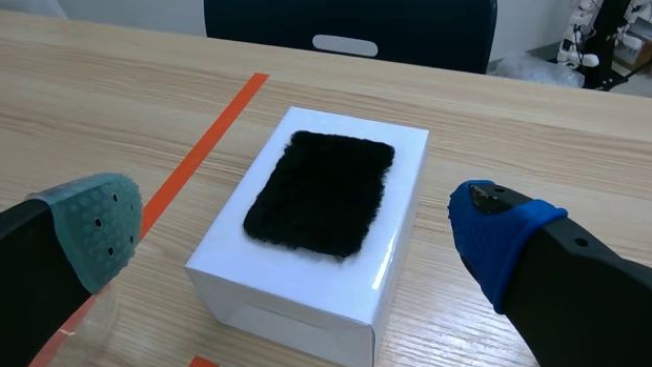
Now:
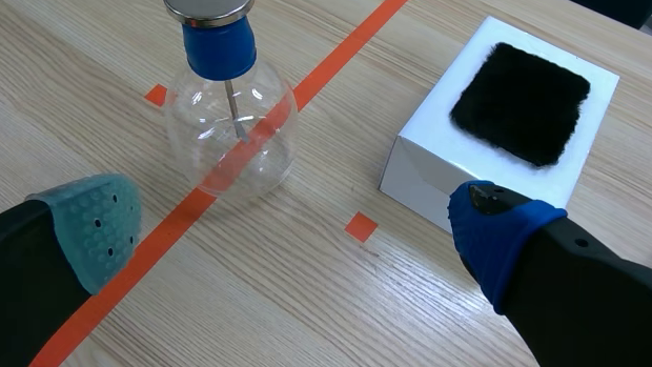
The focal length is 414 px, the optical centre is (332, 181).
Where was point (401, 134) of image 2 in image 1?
[188, 263]
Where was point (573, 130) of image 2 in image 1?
[379, 204]
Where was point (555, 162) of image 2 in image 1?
[360, 248]
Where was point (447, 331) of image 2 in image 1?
out of view
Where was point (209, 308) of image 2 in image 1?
out of view
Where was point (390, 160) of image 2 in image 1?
[199, 291]
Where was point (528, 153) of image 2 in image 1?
[330, 246]
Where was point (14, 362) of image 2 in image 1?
on the gripper
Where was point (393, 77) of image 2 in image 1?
[232, 188]
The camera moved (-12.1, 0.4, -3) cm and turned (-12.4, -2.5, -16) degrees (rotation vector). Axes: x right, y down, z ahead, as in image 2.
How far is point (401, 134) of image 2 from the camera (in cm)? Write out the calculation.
In image 1: (188, 263)
Lens distortion: small
Corrected for the turn = (188, 263) rotated by (12.4, 2.5, 16) degrees = (205, 134)
Parallax in x = 205 - 401 = -196 px
Pixels from centre = 205 - 332 = -127 px
Depth = (focal length · move right - pixels from centre · move ahead) / parallax = (414 · (-12.1) - (-127) · (-3)) / (-196) = (-5009.4 - 381) / (-196) = -5390.4 / (-196) = 27.5 cm
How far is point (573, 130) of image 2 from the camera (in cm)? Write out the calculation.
In image 1: (379, 204)
Lens distortion: small
Corrected for the turn = (379, 204) rotated by (12.4, 2.5, 16) degrees = (402, 130)
Parallax in x = 402 - 573 = -171 px
Pixels from centre = 402 - 332 = 70 px
Depth = (focal length · move right - pixels from centre · move ahead) / parallax = (414 · (-12.1) - 70 · (-3)) / (-171) = (-5009.4 - (-210)) / (-171) = -4799.4 / (-171) = 28.1 cm
